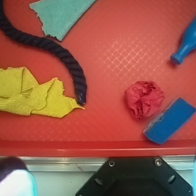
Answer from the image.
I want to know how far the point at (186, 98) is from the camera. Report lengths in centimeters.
28.2 cm
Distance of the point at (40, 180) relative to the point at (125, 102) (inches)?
6.1 in
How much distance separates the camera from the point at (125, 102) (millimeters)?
288 mm
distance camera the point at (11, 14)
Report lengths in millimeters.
305 mm
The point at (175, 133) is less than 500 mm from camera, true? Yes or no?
yes
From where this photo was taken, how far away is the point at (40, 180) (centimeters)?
29.4 cm
